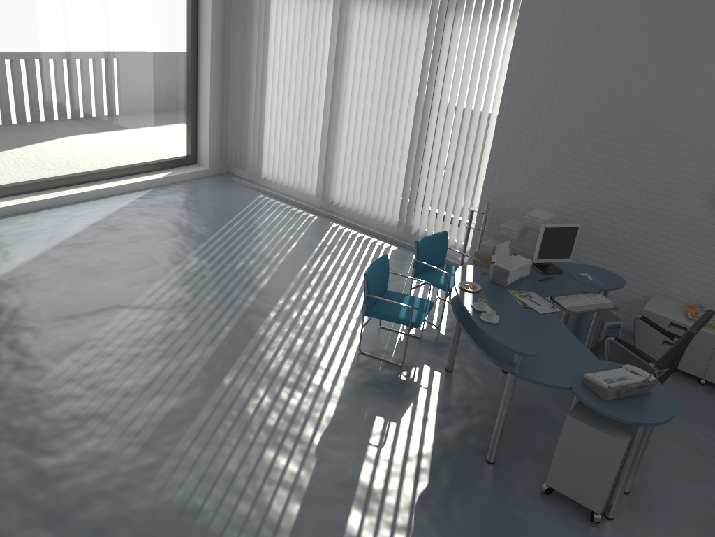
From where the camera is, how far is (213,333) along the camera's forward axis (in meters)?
5.13

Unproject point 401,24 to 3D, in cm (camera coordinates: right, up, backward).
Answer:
(49, 266, -678)

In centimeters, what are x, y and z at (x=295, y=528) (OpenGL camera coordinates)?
(-35, -143, -342)

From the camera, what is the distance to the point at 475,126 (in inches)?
259

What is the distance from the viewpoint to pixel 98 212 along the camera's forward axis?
724 centimetres

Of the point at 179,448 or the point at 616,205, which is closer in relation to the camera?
the point at 179,448

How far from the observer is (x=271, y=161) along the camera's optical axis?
27.9ft

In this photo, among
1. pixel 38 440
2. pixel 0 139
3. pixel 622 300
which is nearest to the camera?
pixel 38 440

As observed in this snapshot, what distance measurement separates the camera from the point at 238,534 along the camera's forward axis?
334 cm

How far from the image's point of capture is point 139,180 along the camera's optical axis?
813cm

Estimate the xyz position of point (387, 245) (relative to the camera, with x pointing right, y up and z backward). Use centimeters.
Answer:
(35, 27, -733)

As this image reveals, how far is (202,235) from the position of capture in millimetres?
6973

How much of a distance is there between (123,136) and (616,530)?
23.3 ft

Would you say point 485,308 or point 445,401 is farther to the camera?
point 445,401

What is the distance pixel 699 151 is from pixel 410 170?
3.01m

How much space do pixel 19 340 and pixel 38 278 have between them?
1.06 meters

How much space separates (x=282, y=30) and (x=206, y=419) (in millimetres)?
5330

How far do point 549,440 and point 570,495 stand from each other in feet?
2.07

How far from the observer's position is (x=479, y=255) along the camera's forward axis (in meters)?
6.28

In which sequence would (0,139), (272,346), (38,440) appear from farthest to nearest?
(0,139), (272,346), (38,440)

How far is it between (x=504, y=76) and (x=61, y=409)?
4981mm

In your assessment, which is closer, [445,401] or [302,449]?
[302,449]

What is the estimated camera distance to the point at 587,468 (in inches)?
144
